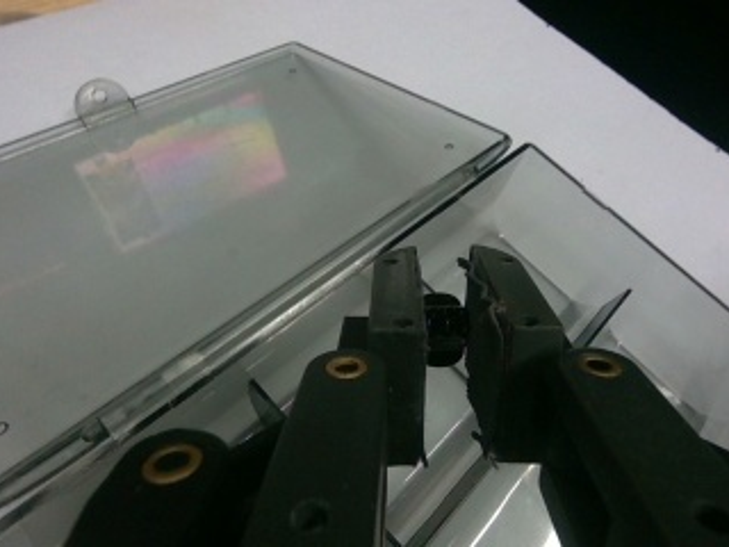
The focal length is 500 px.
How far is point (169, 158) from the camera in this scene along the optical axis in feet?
0.638

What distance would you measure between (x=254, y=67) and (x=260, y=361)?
15.4 cm

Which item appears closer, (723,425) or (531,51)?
(723,425)

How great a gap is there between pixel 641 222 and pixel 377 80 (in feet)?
0.476

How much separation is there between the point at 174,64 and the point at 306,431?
209mm

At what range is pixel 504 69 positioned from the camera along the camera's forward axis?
0.884 ft

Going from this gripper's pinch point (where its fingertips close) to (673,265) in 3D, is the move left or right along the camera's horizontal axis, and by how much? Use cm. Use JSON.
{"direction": "right", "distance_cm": 8.3}

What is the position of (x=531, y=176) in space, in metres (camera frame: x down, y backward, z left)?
(-0.035, -0.175, -0.061)

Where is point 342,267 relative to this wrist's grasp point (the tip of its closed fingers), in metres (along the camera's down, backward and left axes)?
(-0.009, -0.022, 0.023)

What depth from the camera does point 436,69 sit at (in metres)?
0.257

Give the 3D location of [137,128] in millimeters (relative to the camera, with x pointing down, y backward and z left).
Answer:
(-56, -198, 88)

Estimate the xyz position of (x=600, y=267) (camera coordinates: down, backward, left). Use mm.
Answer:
(-2, -175, -86)

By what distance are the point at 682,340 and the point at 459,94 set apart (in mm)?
156

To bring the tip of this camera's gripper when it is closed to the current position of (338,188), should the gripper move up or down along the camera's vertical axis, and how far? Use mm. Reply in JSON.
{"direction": "up", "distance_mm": 42}

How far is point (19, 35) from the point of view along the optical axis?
21.4 centimetres

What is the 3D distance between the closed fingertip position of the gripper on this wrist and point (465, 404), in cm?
6.3

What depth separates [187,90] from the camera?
0.213 meters

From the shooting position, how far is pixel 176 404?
0.111m

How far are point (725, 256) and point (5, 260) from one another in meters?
0.295

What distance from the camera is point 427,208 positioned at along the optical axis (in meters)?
0.150

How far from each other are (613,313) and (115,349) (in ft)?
0.540

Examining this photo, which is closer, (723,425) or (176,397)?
(176,397)

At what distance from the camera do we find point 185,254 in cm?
17.5

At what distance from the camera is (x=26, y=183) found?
176 mm

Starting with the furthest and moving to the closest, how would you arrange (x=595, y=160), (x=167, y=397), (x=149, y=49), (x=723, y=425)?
(x=595, y=160)
(x=149, y=49)
(x=723, y=425)
(x=167, y=397)

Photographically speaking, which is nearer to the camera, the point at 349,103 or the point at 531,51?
the point at 349,103

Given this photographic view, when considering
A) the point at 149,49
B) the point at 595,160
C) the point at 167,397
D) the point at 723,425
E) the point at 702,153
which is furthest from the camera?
the point at 702,153
